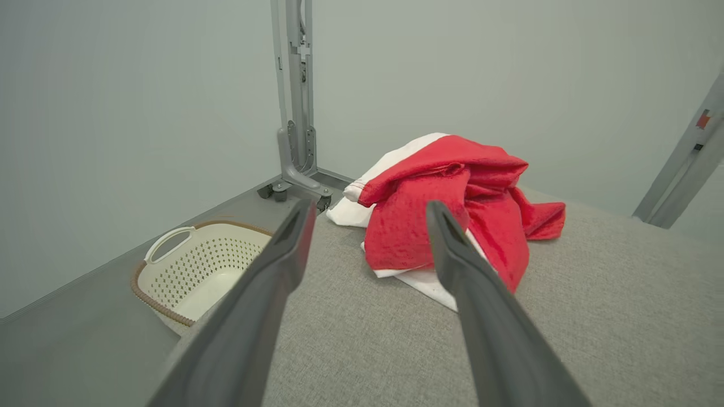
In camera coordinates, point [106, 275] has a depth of 61.5 cm.
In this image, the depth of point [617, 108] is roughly 56.3 cm.
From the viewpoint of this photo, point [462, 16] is 63.6 cm away.
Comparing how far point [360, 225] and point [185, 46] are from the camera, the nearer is point [360, 225].
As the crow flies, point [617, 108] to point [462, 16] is 39.3 cm.
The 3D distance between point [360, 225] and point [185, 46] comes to 59.8 cm.
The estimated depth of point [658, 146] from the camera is 55.2 cm.
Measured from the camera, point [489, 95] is 68.0 cm away.
